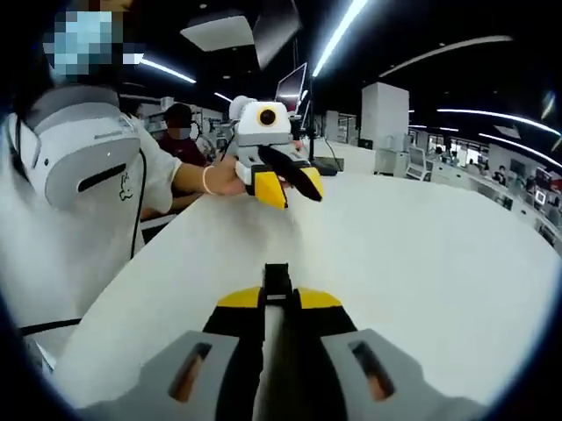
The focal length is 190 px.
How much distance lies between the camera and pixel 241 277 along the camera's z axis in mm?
142

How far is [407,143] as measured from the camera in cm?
313.5

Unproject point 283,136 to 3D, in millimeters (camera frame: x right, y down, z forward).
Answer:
(4, -108, 257)

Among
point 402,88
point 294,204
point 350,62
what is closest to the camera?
point 294,204

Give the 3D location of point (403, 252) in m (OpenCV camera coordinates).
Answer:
(0.136, 0.047, 0.169)

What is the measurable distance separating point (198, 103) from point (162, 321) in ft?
21.591

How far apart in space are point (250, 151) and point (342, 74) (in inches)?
206.59

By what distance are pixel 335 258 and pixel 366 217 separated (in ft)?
0.383

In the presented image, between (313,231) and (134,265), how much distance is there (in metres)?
0.201

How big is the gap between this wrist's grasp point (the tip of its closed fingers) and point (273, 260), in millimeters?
42

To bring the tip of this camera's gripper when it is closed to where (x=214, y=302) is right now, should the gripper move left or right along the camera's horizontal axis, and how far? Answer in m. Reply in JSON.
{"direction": "left", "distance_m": 0.058}

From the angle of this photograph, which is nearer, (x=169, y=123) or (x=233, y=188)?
(x=233, y=188)

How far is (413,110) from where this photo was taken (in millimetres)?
4202

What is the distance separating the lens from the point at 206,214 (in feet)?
0.831

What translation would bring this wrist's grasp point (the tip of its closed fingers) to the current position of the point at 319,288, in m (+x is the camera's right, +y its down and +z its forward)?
(0.018, 0.005, 0.004)

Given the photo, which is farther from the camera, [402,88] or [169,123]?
[402,88]

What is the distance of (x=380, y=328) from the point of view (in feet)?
0.299

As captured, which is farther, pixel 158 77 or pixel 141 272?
pixel 158 77

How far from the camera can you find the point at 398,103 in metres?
3.565

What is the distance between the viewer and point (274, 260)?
0.165 metres

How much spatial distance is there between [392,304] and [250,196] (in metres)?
0.275

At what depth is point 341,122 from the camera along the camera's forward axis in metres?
5.172

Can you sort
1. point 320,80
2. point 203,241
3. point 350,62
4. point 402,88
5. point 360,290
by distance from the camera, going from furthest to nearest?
point 320,80 > point 402,88 > point 350,62 > point 203,241 > point 360,290

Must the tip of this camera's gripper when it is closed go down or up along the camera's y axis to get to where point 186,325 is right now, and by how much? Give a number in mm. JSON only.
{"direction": "down", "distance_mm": 20}

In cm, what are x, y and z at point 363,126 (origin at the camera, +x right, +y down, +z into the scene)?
(242.3, -242.2, 461.8)

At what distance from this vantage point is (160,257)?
154mm

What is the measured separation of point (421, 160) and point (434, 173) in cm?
32.6
